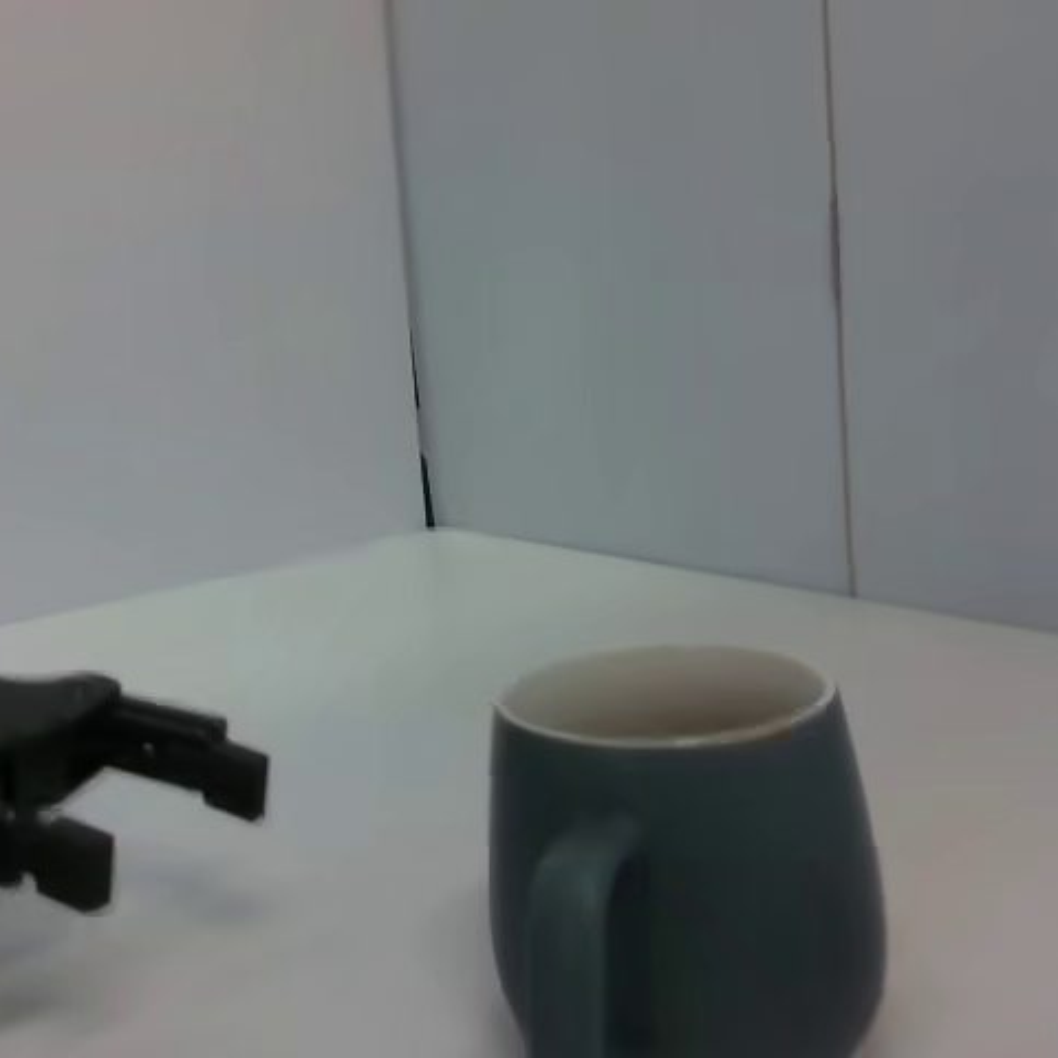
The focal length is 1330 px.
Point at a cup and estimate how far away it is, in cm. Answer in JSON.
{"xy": [688, 843], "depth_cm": 28.6}
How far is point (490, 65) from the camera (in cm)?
89.7
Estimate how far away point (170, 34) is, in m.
0.91
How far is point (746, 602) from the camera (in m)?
0.74
